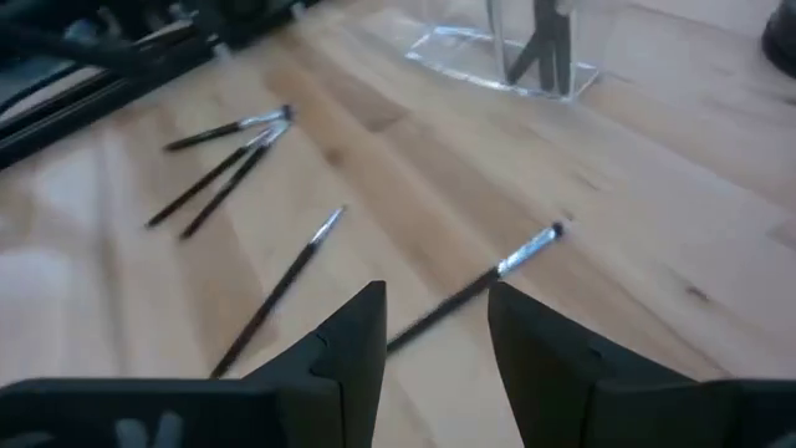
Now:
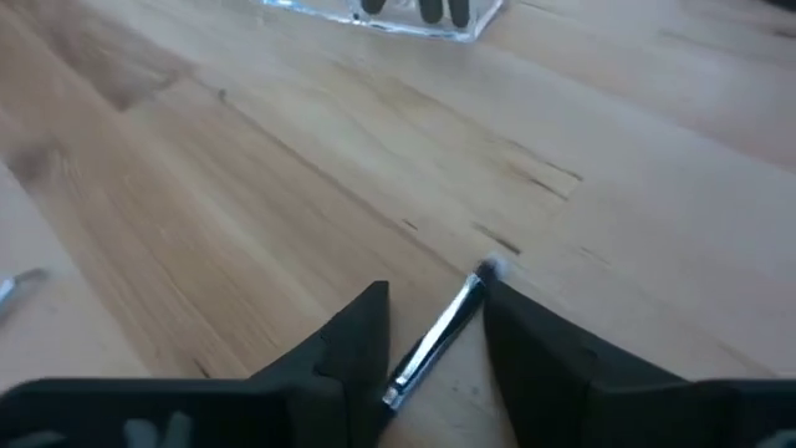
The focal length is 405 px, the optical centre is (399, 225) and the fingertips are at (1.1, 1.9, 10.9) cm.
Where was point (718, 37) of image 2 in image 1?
[745, 104]
